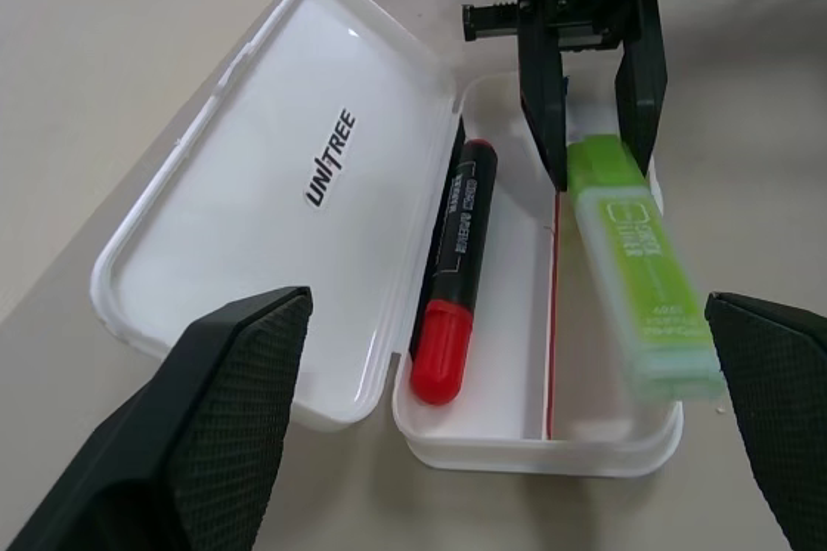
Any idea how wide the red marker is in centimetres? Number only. 1.6
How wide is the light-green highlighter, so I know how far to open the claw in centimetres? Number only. 2.4
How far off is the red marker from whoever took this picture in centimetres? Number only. 21.8
